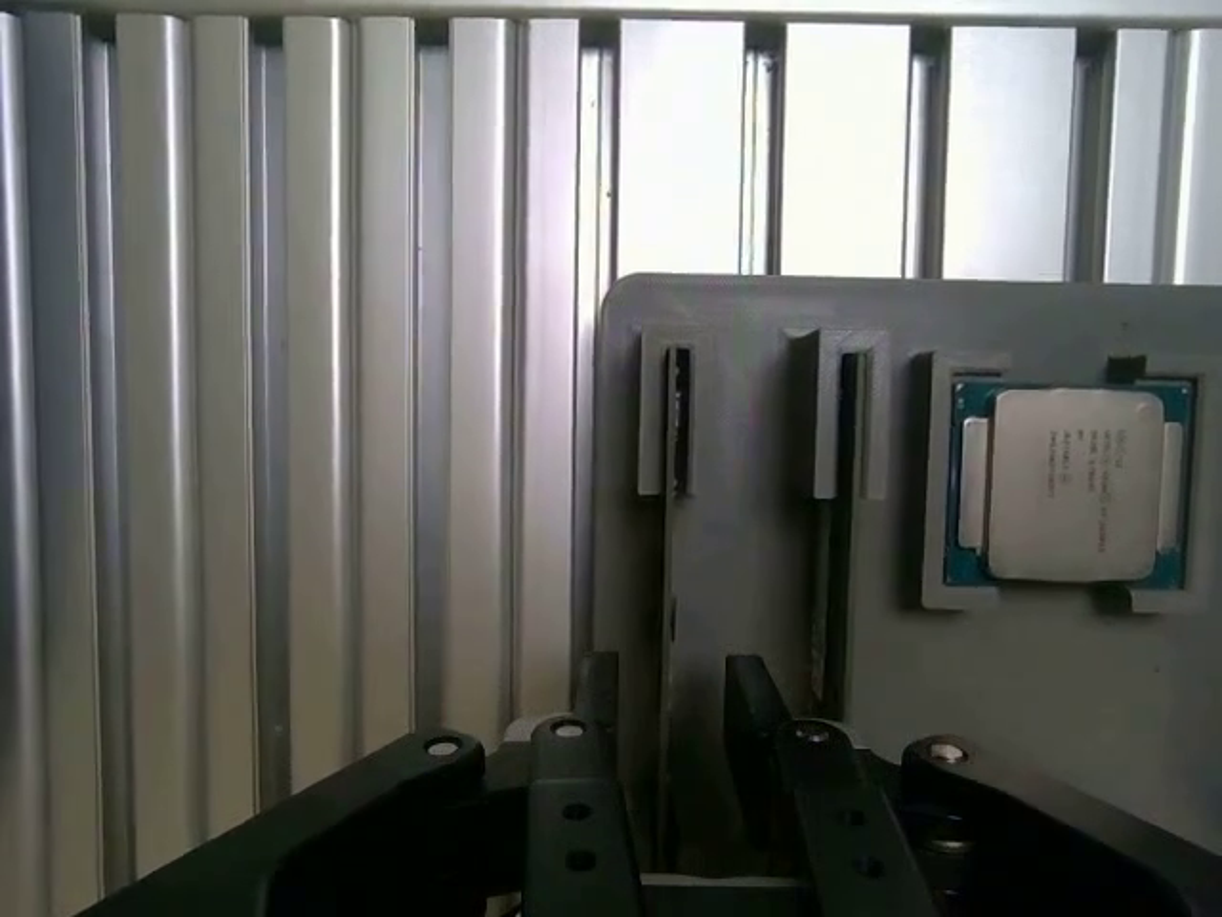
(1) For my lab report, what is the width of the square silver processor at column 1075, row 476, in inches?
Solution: 1.5 inches
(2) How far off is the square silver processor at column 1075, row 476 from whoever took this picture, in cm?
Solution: 16.2 centimeters
